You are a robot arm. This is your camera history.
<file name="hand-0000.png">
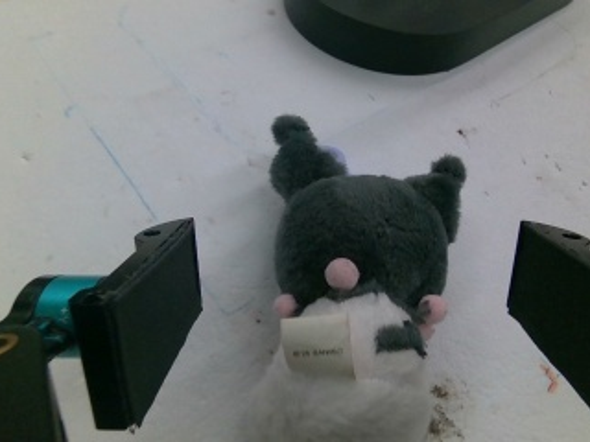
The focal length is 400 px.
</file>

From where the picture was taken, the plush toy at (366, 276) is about 13 cm away.
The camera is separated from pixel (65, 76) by 23 cm.
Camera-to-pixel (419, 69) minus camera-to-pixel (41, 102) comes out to 3 cm.
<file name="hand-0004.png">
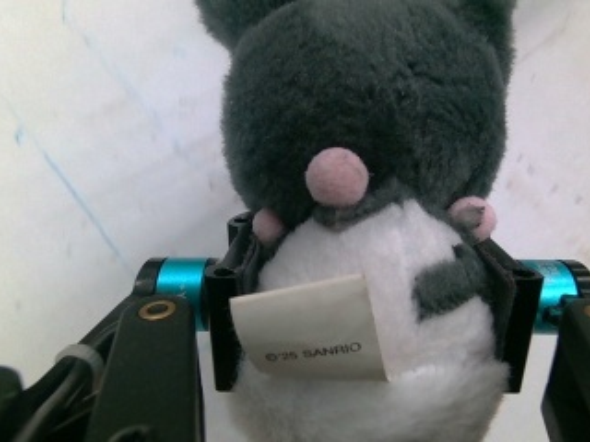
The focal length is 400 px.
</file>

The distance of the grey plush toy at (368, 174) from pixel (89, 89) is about 20 cm.
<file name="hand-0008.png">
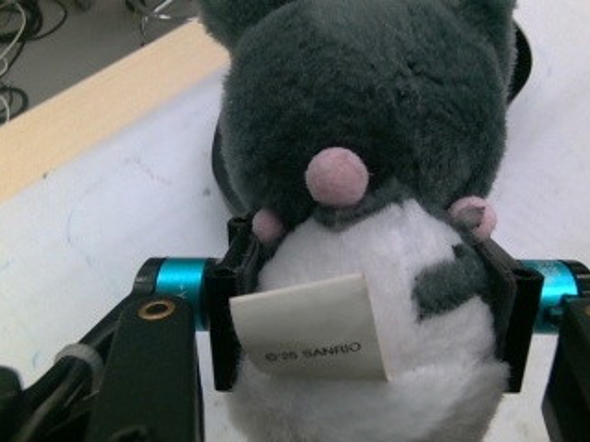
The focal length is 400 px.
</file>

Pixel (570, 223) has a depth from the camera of 29 cm.
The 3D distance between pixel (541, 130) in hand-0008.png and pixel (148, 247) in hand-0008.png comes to 33 cm.
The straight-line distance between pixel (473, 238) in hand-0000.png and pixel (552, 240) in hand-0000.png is 12 cm.
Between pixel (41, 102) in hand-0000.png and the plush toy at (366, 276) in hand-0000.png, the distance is 20 cm.
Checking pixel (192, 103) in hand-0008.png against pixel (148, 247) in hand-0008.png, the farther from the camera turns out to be pixel (192, 103) in hand-0008.png.
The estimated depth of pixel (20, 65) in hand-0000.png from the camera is 23 cm.
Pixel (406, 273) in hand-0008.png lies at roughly 7 cm from the camera.
